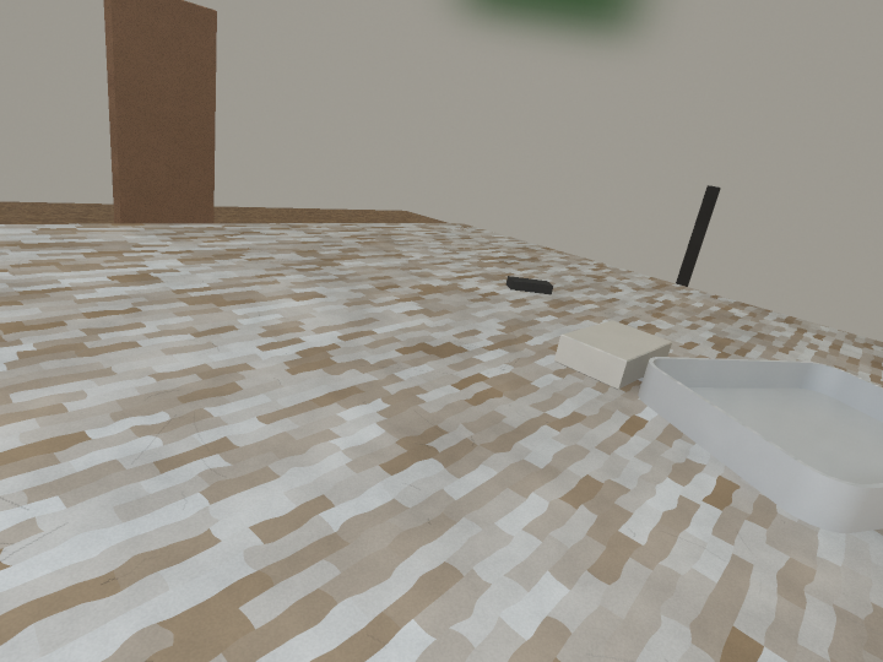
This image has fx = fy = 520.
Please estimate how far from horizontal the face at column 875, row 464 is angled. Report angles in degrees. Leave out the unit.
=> 0
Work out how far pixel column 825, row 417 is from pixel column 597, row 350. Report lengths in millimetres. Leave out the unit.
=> 163
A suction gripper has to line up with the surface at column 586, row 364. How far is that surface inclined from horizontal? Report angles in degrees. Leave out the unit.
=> 90
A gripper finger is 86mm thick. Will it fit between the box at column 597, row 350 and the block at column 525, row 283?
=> Yes.
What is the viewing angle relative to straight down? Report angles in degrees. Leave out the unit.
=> 70
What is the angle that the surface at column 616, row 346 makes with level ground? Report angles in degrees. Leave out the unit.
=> 0
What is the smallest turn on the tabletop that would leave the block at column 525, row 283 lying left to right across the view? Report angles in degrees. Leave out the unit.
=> 7
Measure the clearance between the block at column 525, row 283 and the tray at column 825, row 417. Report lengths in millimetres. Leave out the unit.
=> 221
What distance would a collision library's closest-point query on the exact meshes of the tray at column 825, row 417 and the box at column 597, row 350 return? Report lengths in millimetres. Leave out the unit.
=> 9
